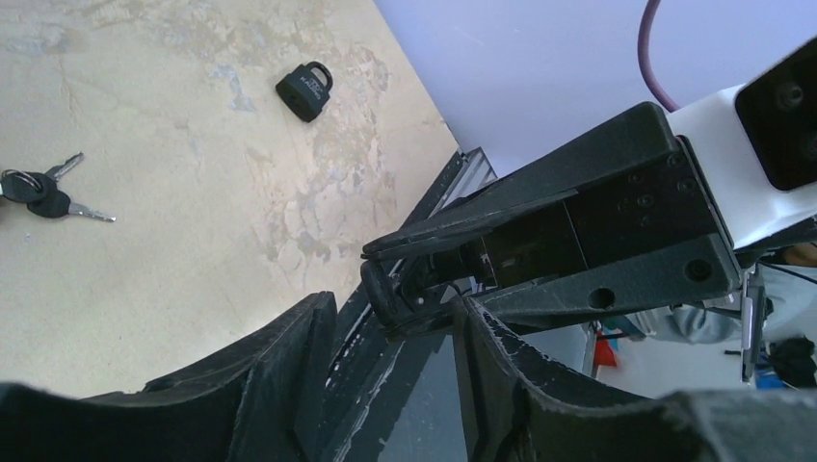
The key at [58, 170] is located 325 mm from the end effector's fingertips.
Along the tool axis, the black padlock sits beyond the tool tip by 370 mm.
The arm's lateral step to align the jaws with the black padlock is 124 mm to the left.
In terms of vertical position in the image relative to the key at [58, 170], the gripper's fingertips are further down.
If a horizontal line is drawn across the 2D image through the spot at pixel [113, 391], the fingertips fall above it.
